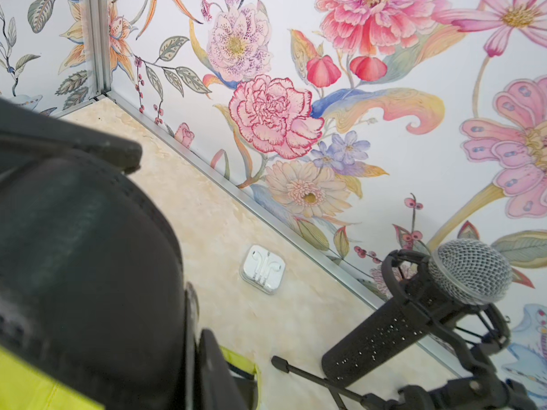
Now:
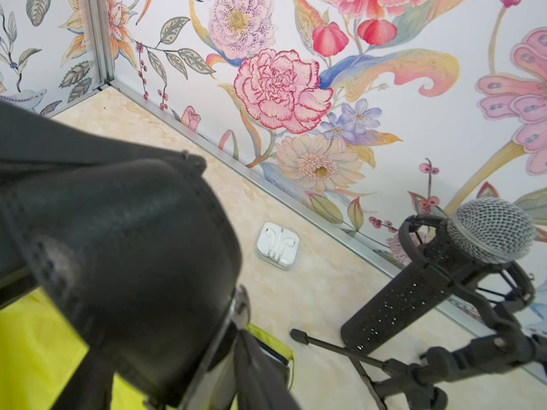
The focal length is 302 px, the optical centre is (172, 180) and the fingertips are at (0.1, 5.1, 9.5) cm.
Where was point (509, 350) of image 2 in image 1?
[484, 394]
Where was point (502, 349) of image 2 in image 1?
[477, 392]
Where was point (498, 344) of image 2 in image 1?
[474, 387]
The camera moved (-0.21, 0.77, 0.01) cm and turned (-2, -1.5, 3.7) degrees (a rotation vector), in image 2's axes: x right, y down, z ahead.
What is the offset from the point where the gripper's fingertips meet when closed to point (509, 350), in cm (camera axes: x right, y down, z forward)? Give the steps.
Same point in image 1: (484, 394)
Lens distortion: small, but non-square pixels can throw off triangulation
Estimated depth ≈ 21.1 cm
Right of the camera ≈ 23.6 cm
Down from the camera ≈ 11.1 cm
From the fingertips = (right, down, depth) - fingertips = (23.6, 11.1, 21.1) - (0.1, 5.1, 9.5) = (23.5, 6.0, 11.6) cm
Between the fingers? no
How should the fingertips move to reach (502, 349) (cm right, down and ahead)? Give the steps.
Same point in image 1: (477, 392)
Lens distortion: small, but non-square pixels can throw off triangulation
Estimated depth ≈ 21.4 cm
Right of the camera ≈ 23.4 cm
Down from the camera ≈ 11.2 cm
From the fingertips = (right, down, depth) - fingertips = (23.4, 11.2, 21.4) - (0.1, 5.1, 9.5) = (23.3, 6.1, 11.9) cm
Between the fingers? no
